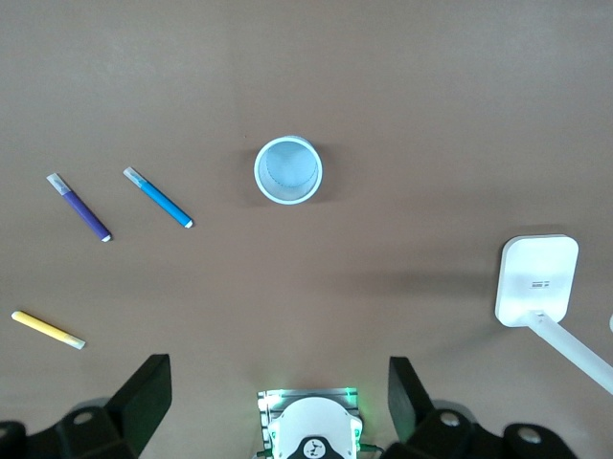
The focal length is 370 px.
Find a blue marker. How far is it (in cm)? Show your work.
Pixel: (158, 196)
Endpoints: (126, 169), (192, 226)
Size in pixels = √((192 - 126)² + (226 - 169)²) = 87 px
Actual size ≈ 13.7 cm
Distance from the camera = focal length · actual size / size in pixels = 370 · 13.7 / 87 = 58.3 cm
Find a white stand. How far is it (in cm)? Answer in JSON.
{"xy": [536, 277], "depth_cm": 62.3}
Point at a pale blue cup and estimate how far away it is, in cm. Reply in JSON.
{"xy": [286, 169], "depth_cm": 57.8}
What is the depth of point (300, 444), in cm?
62.8
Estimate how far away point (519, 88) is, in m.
0.547
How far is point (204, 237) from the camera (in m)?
0.628
